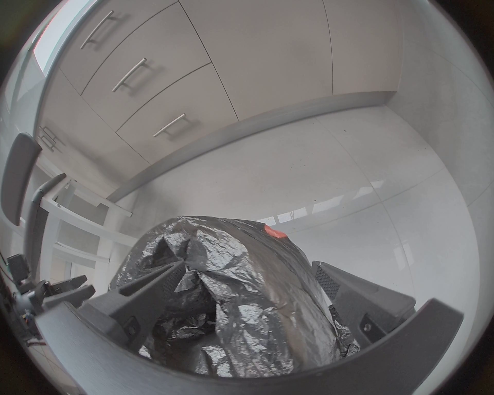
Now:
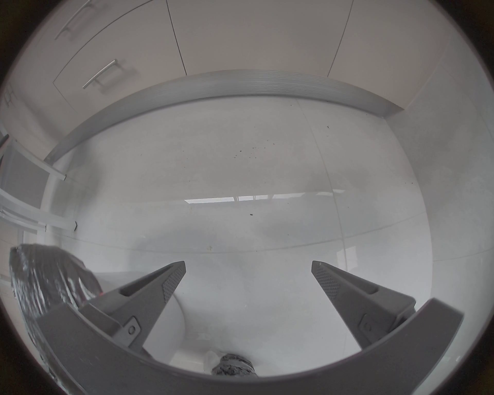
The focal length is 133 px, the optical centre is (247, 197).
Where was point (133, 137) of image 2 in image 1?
[202, 172]
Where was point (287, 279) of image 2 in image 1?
[353, 237]
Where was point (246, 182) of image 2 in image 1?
[305, 181]
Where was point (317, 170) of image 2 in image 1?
[348, 162]
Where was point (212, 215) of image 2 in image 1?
[289, 207]
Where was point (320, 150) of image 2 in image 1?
[345, 148]
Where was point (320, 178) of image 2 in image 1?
[351, 167]
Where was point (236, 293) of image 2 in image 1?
[321, 255]
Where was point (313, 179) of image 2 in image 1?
[348, 169]
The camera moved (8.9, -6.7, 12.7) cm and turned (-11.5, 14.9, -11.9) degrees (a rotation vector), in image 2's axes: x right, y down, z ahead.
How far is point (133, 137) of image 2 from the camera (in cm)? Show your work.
In image 1: (202, 172)
Lens distortion: too large to triangulate
Estimated depth ≈ 33.1 cm
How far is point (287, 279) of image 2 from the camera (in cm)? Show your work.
In image 1: (353, 237)
Lens distortion: too large to triangulate
Estimated depth ≈ 20.9 cm
